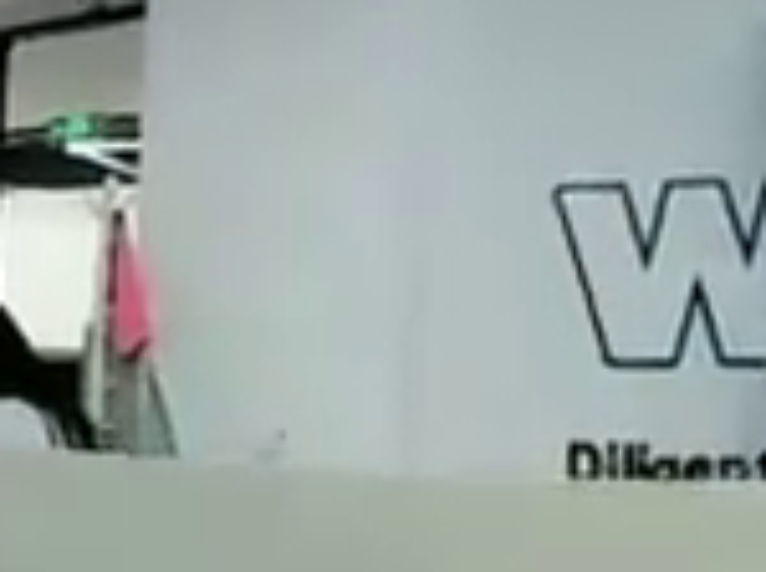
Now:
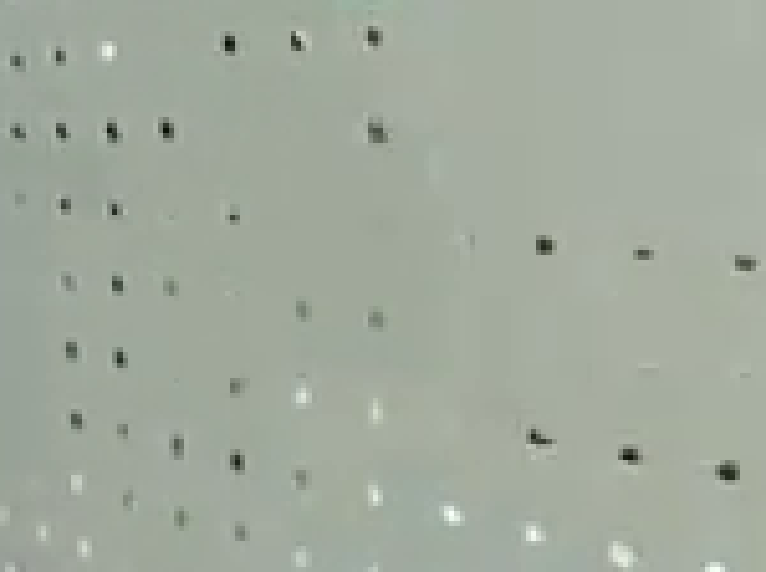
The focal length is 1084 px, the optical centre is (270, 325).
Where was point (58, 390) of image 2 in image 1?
out of view
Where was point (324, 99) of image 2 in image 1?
out of view
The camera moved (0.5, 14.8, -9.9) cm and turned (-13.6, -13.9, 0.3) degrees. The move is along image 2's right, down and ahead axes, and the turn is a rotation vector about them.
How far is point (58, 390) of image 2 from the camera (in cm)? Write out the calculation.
Same point in image 1: out of view, so can't triangulate
Estimated depth ~ 39.2 cm
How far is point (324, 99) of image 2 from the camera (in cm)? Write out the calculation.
Same point in image 1: out of view, so can't triangulate
Estimated depth ~ 29.6 cm
